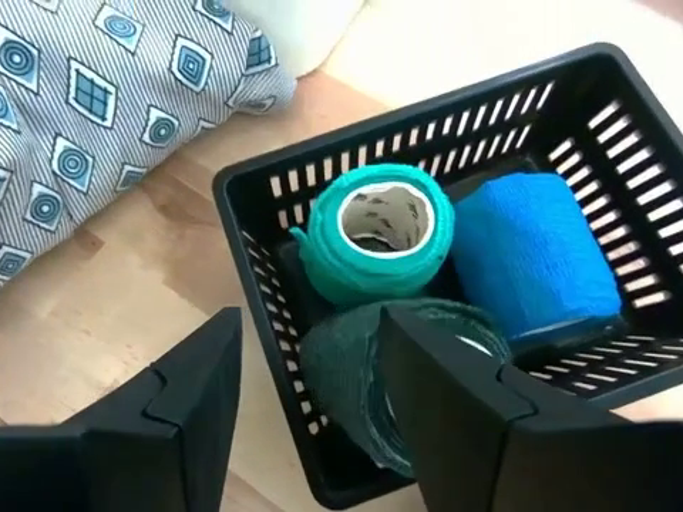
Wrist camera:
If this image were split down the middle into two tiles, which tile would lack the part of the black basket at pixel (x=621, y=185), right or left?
Left
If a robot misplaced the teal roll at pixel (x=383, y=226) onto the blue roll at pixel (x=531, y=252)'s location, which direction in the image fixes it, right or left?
Left
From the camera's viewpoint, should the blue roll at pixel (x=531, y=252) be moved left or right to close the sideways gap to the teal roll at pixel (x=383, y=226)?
Left
